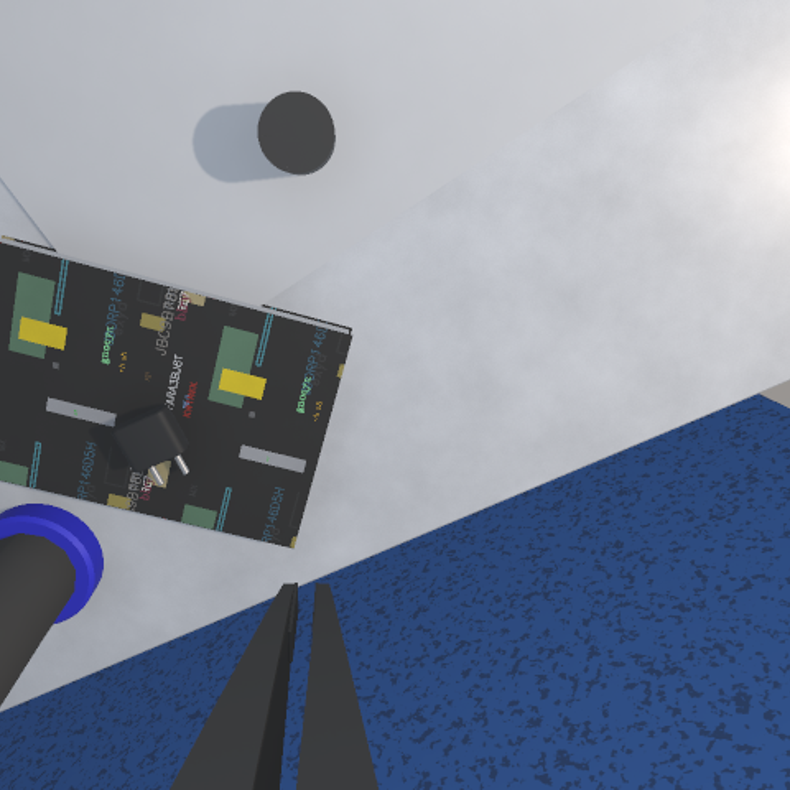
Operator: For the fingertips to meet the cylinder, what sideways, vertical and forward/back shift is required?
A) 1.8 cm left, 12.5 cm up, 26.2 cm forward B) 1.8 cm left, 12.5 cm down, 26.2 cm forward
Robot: A
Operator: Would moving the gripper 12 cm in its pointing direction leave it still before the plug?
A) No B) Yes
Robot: B
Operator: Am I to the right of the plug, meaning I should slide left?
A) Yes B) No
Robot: A
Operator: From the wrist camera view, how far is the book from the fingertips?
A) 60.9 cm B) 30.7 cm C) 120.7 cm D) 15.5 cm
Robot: B
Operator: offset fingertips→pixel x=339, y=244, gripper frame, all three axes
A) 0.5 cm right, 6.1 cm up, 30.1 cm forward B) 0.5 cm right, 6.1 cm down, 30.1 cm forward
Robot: A
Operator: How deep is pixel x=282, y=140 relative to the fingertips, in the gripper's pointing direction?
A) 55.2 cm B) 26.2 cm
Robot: B
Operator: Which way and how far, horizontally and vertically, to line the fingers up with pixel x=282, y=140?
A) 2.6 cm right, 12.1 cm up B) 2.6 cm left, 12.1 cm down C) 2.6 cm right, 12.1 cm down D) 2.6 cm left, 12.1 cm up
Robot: D
